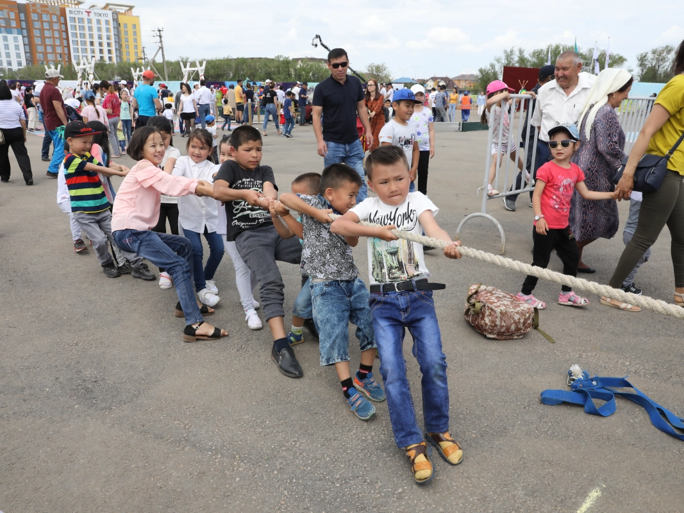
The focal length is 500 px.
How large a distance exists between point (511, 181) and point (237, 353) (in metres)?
7.76

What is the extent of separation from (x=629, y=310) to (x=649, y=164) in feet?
4.21

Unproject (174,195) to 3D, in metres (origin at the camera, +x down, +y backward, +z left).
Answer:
(-0.49, -3.96, 1.35)

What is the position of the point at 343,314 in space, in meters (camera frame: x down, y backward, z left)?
(0.38, -3.23, -0.01)

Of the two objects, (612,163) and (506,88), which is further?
(506,88)

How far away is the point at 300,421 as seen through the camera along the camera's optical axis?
2958 mm

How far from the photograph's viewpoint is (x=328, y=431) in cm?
288

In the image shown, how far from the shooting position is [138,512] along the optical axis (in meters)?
2.28

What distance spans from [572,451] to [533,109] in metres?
5.70

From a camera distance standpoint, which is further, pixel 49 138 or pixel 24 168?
pixel 49 138

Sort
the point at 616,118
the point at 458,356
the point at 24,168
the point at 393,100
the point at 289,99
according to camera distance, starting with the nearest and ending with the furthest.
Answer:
1. the point at 458,356
2. the point at 616,118
3. the point at 393,100
4. the point at 24,168
5. the point at 289,99

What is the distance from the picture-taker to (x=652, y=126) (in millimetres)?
3804

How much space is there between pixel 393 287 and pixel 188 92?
55.6 feet

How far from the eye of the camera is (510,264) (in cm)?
236

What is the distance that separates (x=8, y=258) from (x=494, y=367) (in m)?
5.61

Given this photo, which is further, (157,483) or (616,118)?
(616,118)

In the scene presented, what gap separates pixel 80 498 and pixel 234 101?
70.4 feet

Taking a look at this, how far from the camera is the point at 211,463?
103 inches

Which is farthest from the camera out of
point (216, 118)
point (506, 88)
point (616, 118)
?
point (216, 118)

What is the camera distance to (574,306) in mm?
4540

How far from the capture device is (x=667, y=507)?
92.0 inches

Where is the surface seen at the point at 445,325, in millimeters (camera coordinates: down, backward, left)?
(577, -4199, -861)

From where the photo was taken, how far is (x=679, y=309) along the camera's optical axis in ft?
6.71
